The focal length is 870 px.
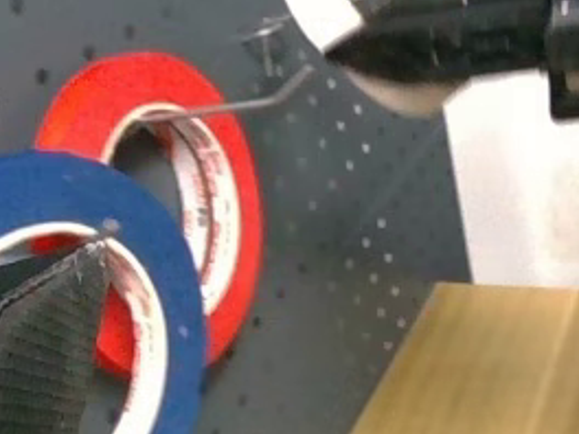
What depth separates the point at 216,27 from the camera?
14.70 inches

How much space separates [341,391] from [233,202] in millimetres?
197

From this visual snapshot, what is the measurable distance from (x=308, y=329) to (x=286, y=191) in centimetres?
8.1

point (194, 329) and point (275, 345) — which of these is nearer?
point (194, 329)

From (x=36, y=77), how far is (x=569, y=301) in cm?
38.6

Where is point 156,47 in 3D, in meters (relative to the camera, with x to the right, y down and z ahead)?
(-0.053, -0.067, 0.340)

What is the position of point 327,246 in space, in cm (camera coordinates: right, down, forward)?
(2.1, 1.7, 48.4)

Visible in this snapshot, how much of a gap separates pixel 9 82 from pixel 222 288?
117mm

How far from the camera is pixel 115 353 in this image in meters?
0.28

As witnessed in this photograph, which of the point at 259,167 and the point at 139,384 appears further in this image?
the point at 259,167

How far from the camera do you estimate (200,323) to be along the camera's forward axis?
1.040ft

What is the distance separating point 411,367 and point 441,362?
0.062 feet

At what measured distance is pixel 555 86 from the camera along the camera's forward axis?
0.28m

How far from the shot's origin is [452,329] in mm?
546

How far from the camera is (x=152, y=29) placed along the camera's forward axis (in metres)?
0.34

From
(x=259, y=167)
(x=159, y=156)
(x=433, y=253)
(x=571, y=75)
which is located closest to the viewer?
(x=571, y=75)

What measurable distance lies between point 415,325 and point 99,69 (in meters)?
0.32

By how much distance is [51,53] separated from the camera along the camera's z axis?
0.29 meters

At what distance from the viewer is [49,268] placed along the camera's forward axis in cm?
9.1

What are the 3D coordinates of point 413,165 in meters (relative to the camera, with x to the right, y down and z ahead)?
(0.083, -0.035, 0.581)

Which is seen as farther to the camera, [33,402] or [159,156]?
[159,156]

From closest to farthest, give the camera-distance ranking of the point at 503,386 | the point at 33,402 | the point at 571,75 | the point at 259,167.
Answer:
the point at 33,402
the point at 571,75
the point at 259,167
the point at 503,386

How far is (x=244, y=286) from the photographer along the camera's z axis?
0.36 m
